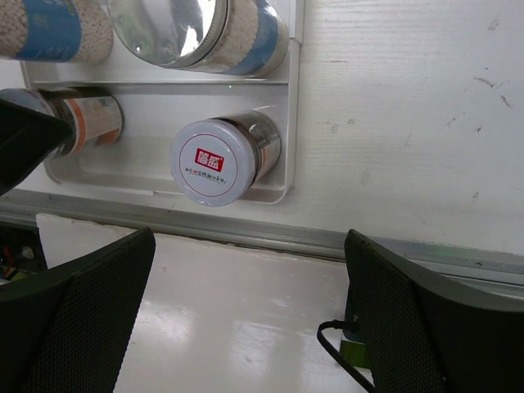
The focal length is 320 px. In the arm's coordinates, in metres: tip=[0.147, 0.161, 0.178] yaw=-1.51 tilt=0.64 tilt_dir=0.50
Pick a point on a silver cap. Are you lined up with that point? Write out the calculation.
Silver cap: at (169, 33)
Spot straight below the gripper: (310, 165)
Error right in the image ≈ -0.042 m
Error up in the image ≈ 0.089 m
Image right, in the arm's axes = (cos(yaw), sin(yaw)) = (cos(-1.51), sin(-1.51)) = (0.061, -0.998)
Image up, in the arm's axes = (-sin(yaw), cos(yaw)) = (0.998, 0.061)
Move = error right × image right + error up × image up = -0.042 × (0.061, -0.998) + 0.089 × (0.998, 0.061) = (0.086, 0.047) m
Target = tip + move = (0.147, 0.161) + (0.086, 0.047) = (0.233, 0.208) m
Distance to move = √(0.086² + 0.047²) = 0.098 m
Lined up (within 0.02 m)? 0.098 ≥ 0.02, so no
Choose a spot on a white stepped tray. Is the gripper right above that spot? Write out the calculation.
White stepped tray: at (160, 100)
Spot straight below the gripper: (310, 165)
Error right in the image ≈ -0.151 m
Error up in the image ≈ 0.057 m
Image right, in the arm's axes = (cos(yaw), sin(yaw)) = (cos(-1.51), sin(-1.51)) = (0.061, -0.998)
Image up, in the arm's axes = (-sin(yaw), cos(yaw)) = (0.998, 0.061)
Move = error right × image right + error up × image up = -0.151 × (0.061, -0.998) + 0.057 × (0.998, 0.061) = (0.048, 0.154) m
Target = tip + move = (0.147, 0.161) + (0.048, 0.154) = (0.195, 0.315) m
Distance to move = √(0.048² + 0.154²) = 0.161 m
Lined up (within 0.02 m)? 0.161 ≥ 0.02, so no
